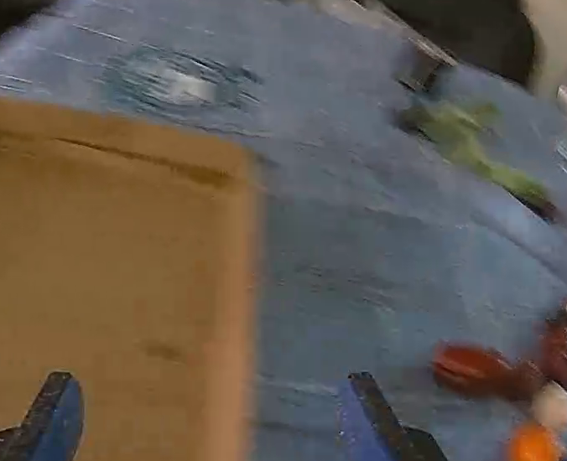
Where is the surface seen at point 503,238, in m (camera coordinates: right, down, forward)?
(0.191, 0.006, 0.417)

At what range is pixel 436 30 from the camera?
133.3 centimetres

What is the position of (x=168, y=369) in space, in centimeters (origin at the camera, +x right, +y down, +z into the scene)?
(-5.4, 6.6, 23.5)

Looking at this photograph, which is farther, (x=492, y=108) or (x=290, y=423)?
(x=492, y=108)

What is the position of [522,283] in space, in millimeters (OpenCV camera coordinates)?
(193, 41, 381)

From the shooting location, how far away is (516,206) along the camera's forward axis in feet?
1.433

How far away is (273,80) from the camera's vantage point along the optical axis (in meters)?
0.506

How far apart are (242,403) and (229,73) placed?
369 mm

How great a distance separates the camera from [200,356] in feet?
0.810

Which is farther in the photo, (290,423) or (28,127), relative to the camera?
(28,127)

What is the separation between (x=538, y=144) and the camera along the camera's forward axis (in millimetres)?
616

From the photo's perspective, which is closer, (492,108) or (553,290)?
(553,290)

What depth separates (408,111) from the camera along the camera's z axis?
517mm

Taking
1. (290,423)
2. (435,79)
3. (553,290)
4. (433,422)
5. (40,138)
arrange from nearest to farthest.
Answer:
(290,423) → (433,422) → (40,138) → (553,290) → (435,79)

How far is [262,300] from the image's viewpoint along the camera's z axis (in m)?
0.292

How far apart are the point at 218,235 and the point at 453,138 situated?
320 millimetres

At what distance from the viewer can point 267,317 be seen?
0.932ft

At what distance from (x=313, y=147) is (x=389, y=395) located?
22.7 cm

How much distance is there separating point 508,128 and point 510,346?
386 mm

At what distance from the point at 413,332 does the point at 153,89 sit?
0.971 feet

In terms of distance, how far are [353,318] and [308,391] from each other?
6.2 cm

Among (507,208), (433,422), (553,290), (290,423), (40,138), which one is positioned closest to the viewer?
(290,423)

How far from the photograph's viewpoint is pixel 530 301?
369 mm
